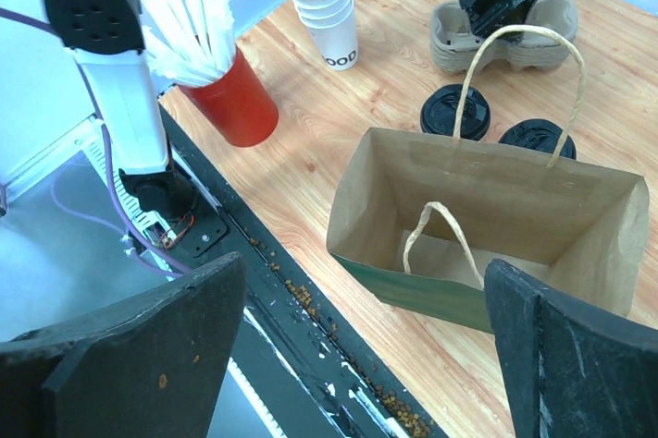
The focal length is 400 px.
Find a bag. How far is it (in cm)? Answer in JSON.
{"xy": [549, 212], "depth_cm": 37.6}
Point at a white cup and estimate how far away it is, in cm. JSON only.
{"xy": [333, 33], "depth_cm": 62.4}
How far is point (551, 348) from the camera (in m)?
0.089
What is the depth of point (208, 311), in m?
0.116
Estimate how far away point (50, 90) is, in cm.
68.5
